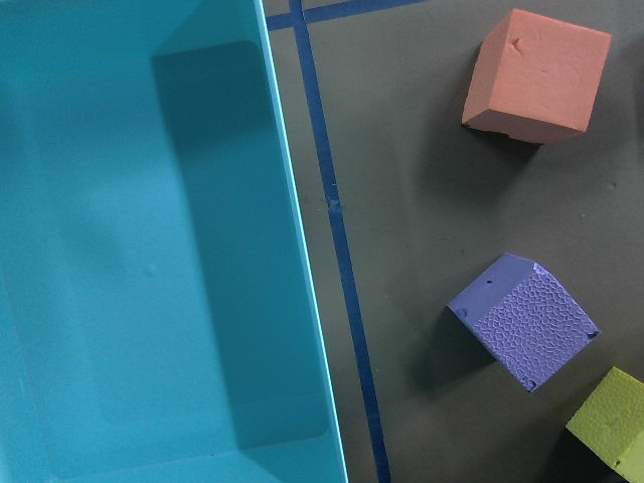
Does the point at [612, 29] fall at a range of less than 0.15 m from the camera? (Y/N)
N

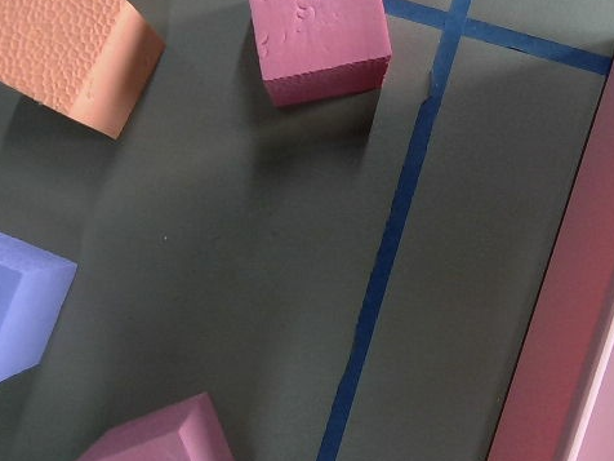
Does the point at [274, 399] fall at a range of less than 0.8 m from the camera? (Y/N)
Y

